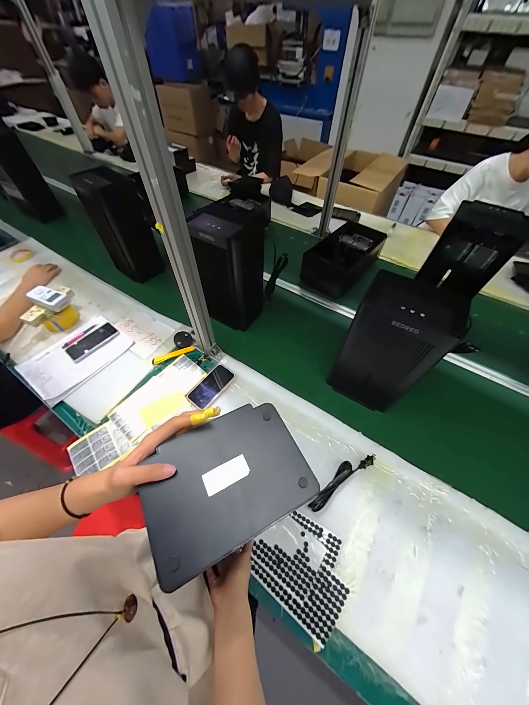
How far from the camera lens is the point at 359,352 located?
0.605 metres

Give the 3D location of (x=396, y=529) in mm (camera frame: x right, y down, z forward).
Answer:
(301, 405, 555)

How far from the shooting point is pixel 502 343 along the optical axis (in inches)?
34.24

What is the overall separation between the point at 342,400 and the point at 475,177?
129.1 centimetres

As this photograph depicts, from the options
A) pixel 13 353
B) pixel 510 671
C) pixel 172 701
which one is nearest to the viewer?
pixel 172 701

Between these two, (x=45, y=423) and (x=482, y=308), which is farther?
(x=45, y=423)

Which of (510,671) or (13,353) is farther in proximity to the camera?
(13,353)

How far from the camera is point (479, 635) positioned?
46.7 cm

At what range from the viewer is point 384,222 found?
4.371 ft

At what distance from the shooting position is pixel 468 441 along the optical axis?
2.557 feet

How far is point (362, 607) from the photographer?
0.486 metres

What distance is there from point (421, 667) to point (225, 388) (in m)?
0.686

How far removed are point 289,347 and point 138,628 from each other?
78.4cm

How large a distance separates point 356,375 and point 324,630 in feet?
1.754

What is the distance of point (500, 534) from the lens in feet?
1.755

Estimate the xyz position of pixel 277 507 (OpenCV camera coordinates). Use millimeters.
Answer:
(15, 181, 282)

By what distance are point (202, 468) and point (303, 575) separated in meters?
0.416

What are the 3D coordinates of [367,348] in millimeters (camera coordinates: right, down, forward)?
(243, -10, 576)

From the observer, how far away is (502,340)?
875 millimetres

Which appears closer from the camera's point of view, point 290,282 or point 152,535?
point 152,535

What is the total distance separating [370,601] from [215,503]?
0.475 m

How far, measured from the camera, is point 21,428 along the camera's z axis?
41.21 inches

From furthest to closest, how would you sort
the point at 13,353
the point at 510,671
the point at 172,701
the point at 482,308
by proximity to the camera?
the point at 482,308 → the point at 13,353 → the point at 510,671 → the point at 172,701
